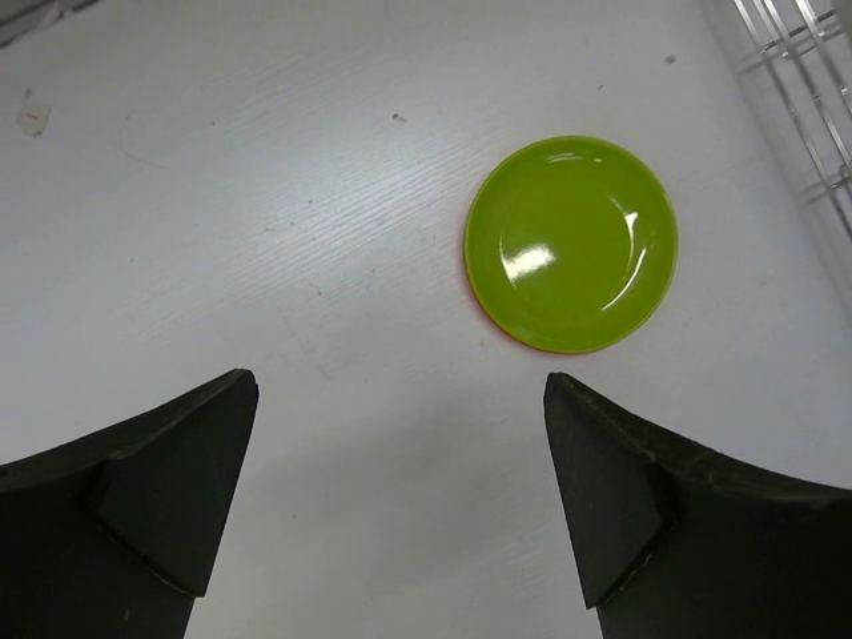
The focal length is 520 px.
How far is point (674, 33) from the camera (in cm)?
38.1
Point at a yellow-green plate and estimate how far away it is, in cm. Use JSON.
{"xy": [573, 233], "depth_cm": 37.7}
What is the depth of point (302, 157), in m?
0.380
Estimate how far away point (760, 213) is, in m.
0.388
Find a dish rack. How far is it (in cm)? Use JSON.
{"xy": [788, 49], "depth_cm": 38.2}
